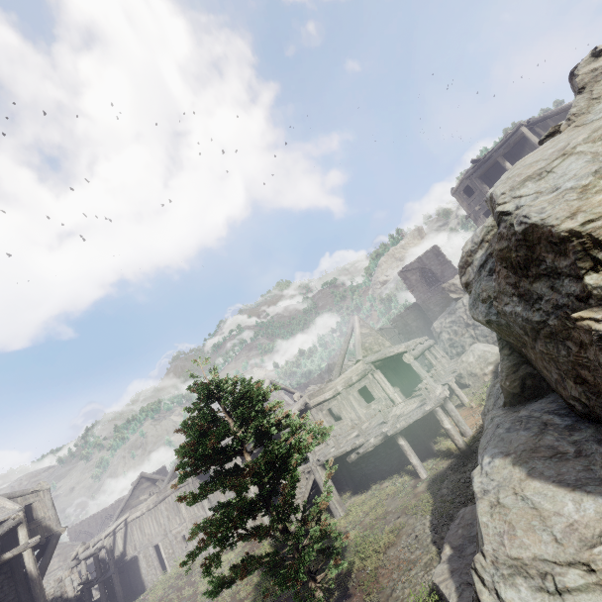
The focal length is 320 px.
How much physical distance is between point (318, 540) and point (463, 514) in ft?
13.4

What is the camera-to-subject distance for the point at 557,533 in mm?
3674

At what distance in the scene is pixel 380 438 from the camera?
14854mm

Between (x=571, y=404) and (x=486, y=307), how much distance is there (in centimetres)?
173

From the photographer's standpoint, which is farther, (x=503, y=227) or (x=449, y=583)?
(x=449, y=583)

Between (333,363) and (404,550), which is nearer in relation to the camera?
(404,550)

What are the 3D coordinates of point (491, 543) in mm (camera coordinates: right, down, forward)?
(2478, 3151, 4122)

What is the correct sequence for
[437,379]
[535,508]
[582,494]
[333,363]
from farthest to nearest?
1. [333,363]
2. [437,379]
3. [535,508]
4. [582,494]

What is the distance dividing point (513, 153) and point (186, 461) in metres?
32.0

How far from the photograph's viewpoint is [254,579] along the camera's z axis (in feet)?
48.6

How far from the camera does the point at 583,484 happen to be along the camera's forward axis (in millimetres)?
3839

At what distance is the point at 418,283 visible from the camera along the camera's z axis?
136 ft

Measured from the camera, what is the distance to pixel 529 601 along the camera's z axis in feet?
11.8

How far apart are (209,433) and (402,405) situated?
37.4 feet

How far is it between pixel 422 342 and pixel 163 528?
82.0 ft

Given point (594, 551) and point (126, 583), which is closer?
point (594, 551)

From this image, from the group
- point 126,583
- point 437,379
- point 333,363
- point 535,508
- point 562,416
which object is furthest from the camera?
point 333,363

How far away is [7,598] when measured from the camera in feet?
52.1

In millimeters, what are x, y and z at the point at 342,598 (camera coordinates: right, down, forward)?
(1263, 9132, 9727)

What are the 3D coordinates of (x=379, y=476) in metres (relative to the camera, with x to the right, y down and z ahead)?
(4.24, 9.48, 17.06)

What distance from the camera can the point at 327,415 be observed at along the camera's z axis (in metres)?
18.9

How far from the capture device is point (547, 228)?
3.17 m

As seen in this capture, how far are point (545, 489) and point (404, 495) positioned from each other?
11.2 m
